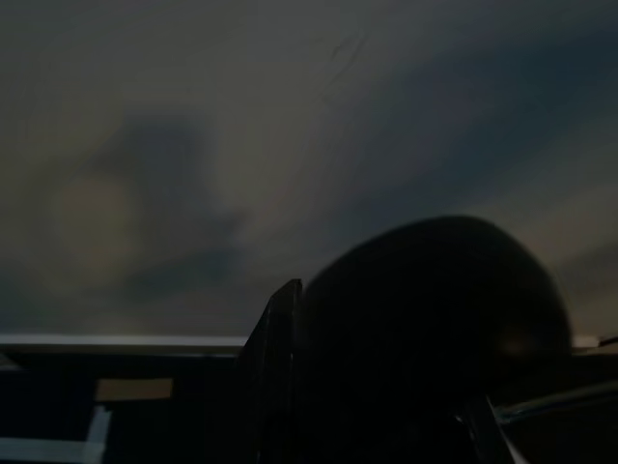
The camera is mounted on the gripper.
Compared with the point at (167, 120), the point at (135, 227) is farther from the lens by 76 millimetres.
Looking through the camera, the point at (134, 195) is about 252 millimetres away.
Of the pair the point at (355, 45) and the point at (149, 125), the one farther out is the point at (149, 125).
